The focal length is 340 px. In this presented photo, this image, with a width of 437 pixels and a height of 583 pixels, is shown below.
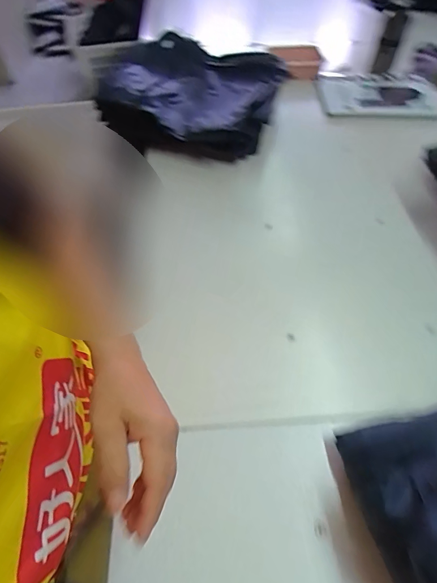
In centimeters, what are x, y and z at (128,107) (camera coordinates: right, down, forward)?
(-20.0, -40.8, 75.9)

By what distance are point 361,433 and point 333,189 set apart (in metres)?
0.57

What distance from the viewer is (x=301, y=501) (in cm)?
41.7

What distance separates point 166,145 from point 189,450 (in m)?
0.64

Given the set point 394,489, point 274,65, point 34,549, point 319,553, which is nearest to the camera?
point 34,549

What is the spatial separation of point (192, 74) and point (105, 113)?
0.24 metres

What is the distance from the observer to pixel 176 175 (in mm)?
858

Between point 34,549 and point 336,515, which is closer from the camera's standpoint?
point 34,549

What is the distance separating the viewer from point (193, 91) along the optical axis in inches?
33.41

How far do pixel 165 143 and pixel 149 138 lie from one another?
0.04 meters

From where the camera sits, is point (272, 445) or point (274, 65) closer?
point (272, 445)

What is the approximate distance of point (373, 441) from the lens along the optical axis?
1.321 ft

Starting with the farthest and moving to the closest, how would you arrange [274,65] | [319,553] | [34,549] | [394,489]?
[274,65]
[319,553]
[394,489]
[34,549]

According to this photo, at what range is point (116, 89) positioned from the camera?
0.76 metres

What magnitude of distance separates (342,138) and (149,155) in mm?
491

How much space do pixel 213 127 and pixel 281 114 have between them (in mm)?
235

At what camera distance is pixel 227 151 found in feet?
2.50

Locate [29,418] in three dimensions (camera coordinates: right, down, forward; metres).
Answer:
(-0.131, 0.088, 0.238)

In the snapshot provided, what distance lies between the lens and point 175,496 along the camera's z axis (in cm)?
42.4

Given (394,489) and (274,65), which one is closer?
(394,489)

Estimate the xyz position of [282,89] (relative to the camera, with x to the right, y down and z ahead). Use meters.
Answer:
(0.158, -0.503, 0.854)

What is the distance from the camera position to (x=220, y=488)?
16.93 inches

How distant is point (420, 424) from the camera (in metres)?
0.40
